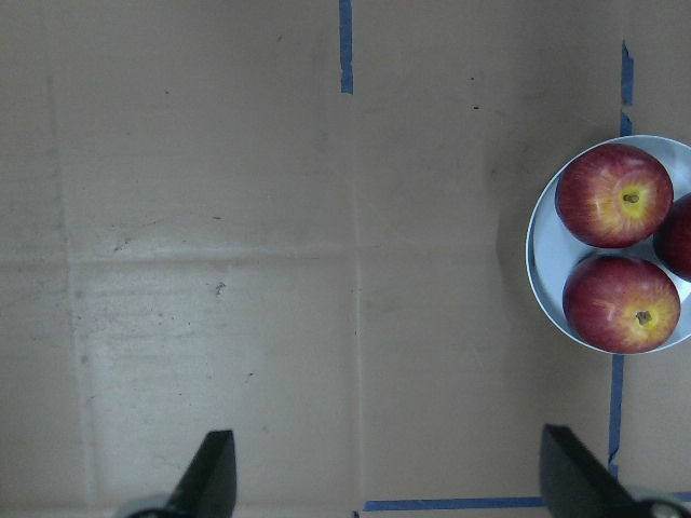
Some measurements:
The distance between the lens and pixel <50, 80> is 41.3 centimeters.
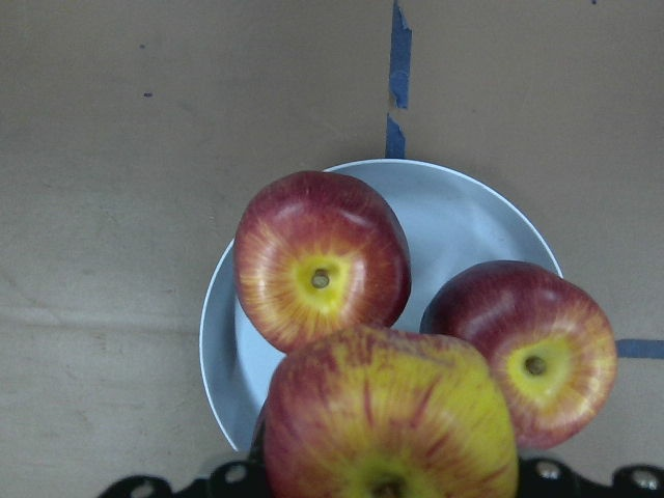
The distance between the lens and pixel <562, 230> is 24.1 centimeters.
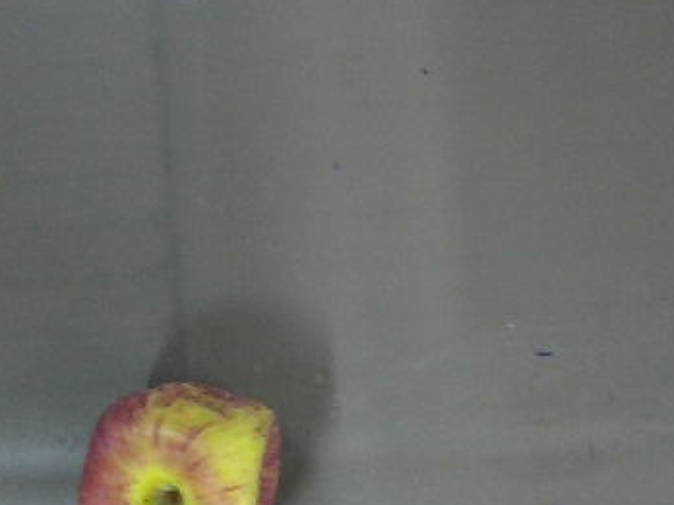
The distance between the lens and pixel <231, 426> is 27.5 centimeters.
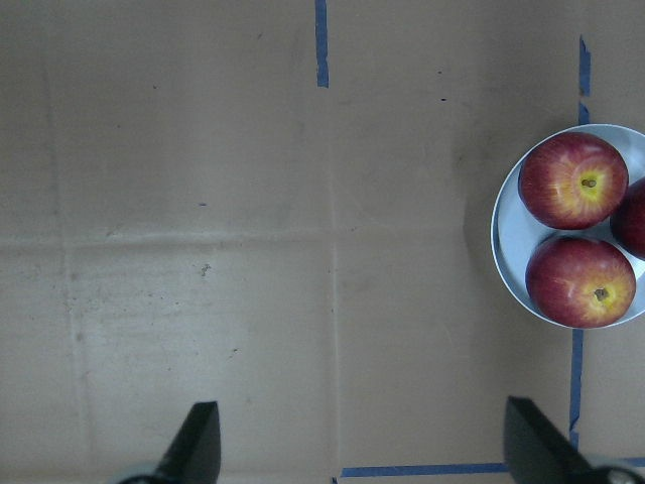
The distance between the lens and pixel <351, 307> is 43.5 centimeters.
